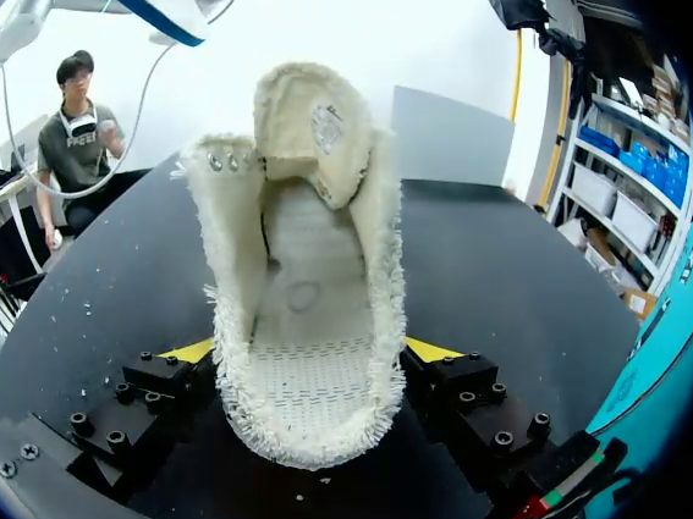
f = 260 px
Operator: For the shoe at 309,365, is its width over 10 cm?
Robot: nope
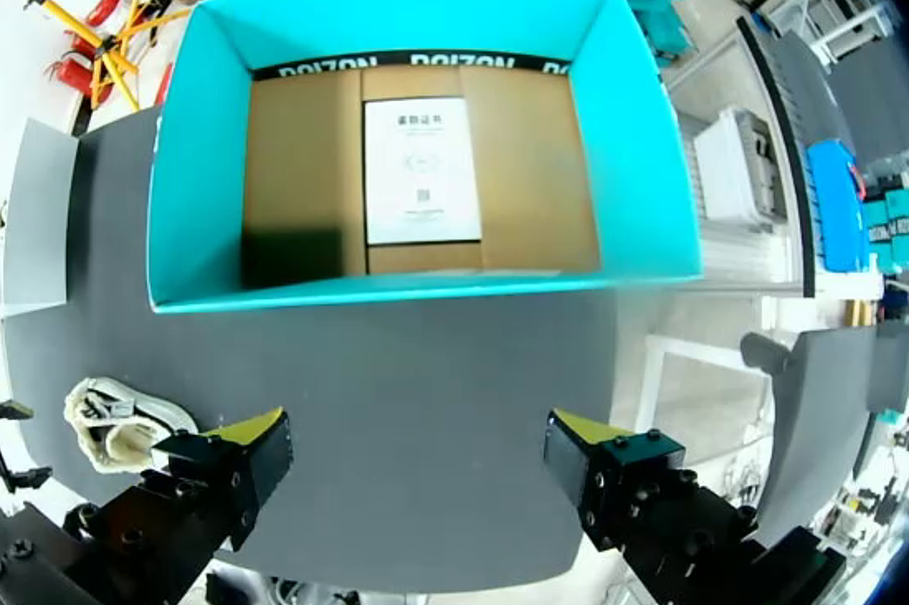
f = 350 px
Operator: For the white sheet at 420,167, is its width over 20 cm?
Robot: nope
